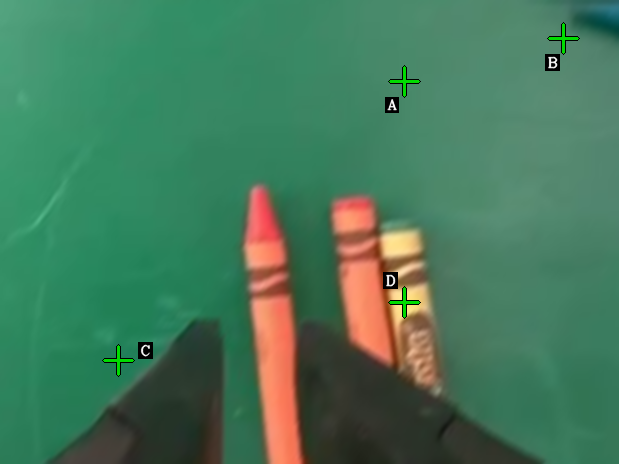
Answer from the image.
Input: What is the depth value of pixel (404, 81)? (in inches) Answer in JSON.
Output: {"result_in": 6.1}
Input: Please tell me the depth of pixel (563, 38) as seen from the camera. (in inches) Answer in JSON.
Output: {"result_in": 6.2}
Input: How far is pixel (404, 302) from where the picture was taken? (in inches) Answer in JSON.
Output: {"result_in": 5.9}
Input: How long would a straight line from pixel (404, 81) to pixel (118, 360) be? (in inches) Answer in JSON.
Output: {"result_in": 3.5}
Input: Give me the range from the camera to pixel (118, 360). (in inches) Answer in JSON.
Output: {"result_in": 6.1}
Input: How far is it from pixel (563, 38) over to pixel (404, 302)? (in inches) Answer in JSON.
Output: {"result_in": 2.5}
